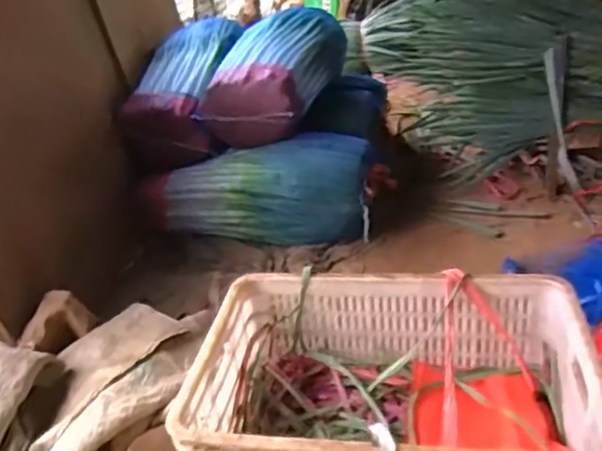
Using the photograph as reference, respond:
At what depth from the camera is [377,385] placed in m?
0.944

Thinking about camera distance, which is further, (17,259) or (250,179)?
(250,179)

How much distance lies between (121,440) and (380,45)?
2.117 metres

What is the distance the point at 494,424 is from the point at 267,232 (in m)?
0.796

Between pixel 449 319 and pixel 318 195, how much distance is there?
1.973 ft

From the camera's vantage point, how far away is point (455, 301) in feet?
3.010

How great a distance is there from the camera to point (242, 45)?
1666 millimetres

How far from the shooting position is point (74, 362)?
113.2cm

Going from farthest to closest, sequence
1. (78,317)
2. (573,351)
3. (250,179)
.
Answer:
(250,179), (78,317), (573,351)

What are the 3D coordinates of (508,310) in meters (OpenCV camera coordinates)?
(0.318, 0.130, 0.927)

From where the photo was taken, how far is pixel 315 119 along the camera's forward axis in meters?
1.708

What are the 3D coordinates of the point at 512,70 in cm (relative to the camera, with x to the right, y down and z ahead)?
(55.9, -41.1, 159.3)

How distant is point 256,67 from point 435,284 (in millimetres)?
802

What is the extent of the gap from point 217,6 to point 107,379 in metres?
1.989

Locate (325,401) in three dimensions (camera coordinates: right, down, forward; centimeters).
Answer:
(3.8, 27.7, 95.5)

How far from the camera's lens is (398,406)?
3.043 ft

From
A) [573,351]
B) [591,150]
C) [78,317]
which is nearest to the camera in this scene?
[573,351]

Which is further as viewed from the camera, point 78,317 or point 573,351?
point 78,317

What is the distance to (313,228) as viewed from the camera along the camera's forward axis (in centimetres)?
152.4

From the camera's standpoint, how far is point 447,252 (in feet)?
5.003

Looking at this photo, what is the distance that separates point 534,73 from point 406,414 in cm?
105.6

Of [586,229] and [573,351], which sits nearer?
[573,351]

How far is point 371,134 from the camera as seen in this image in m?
1.712
